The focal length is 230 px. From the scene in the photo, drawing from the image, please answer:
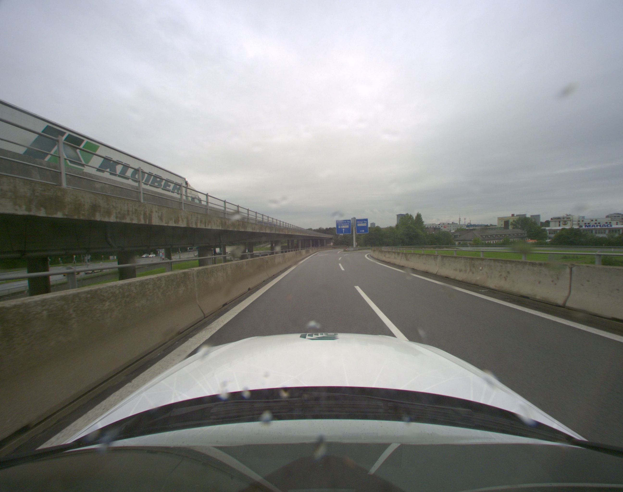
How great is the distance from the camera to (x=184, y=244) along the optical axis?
43.9ft

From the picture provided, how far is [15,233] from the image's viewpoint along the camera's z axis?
698 centimetres

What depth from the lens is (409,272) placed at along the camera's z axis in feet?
43.9

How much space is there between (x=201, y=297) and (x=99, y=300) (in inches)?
1706

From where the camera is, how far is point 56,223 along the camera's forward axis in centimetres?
734

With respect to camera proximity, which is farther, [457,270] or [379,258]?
[379,258]

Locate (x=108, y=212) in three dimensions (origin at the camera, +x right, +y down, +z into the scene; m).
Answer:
(-5.57, -0.85, 6.28)

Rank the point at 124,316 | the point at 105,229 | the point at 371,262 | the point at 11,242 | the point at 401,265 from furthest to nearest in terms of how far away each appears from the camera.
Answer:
1. the point at 371,262
2. the point at 401,265
3. the point at 105,229
4. the point at 11,242
5. the point at 124,316

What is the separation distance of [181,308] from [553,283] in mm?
8507

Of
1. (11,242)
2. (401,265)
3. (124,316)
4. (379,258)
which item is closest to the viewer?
(124,316)

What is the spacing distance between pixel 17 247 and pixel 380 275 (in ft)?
43.8

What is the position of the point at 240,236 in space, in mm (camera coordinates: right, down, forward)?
(-8477, -858, 26346)

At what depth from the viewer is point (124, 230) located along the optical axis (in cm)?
1079

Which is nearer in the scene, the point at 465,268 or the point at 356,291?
the point at 356,291

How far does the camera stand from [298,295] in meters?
7.10

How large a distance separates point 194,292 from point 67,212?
3.58 metres

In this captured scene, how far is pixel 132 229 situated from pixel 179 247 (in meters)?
2.35

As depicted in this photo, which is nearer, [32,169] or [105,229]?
[32,169]

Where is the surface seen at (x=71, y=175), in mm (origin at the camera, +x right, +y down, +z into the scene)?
(-7120, -2002, 6808)

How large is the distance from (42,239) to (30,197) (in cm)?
466

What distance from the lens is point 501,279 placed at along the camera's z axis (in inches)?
296

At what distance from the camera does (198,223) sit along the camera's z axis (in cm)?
1091

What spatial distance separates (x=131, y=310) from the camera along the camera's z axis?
10.3 ft
